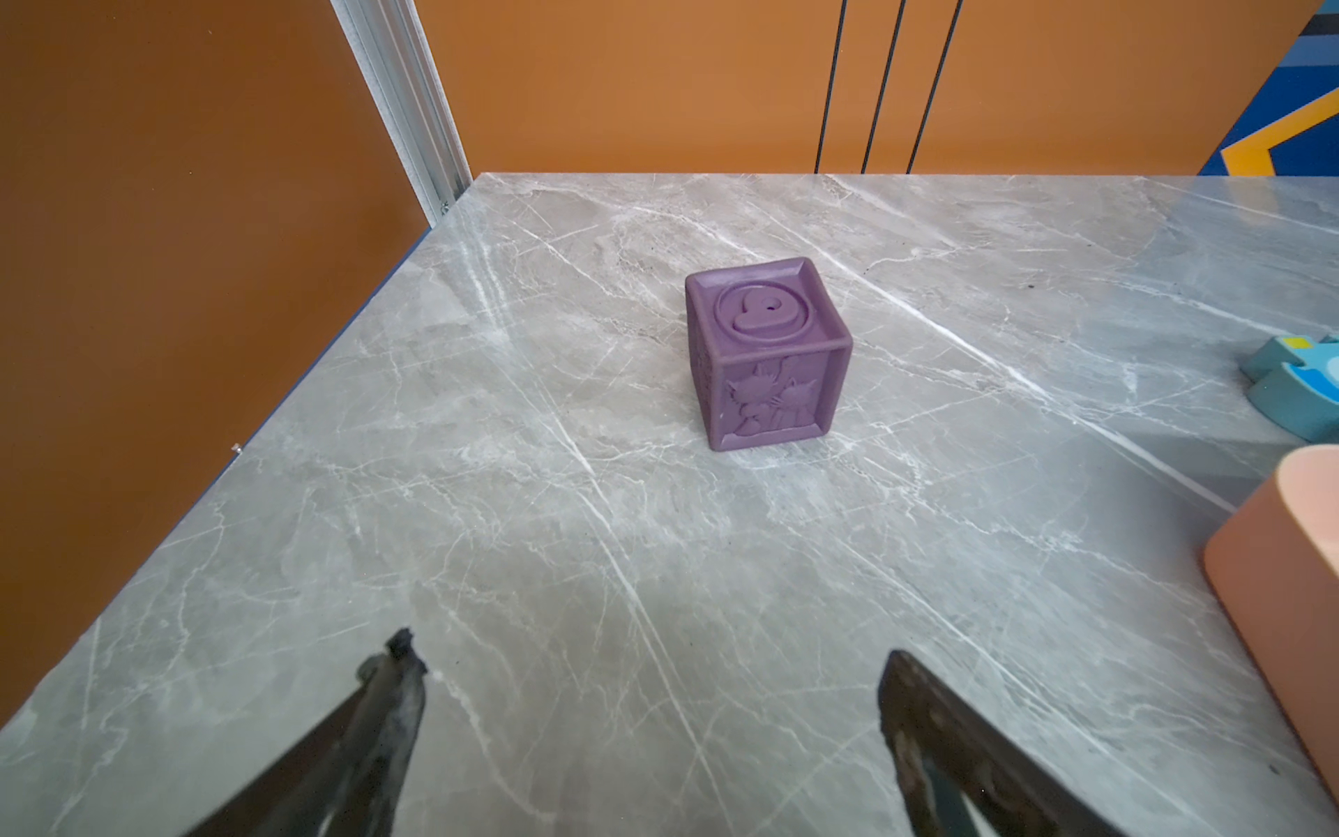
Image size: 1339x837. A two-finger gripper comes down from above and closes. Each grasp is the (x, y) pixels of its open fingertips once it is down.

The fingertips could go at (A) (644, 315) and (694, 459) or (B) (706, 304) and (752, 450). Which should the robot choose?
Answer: B

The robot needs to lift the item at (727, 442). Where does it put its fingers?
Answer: [[686, 322], [846, 421]]

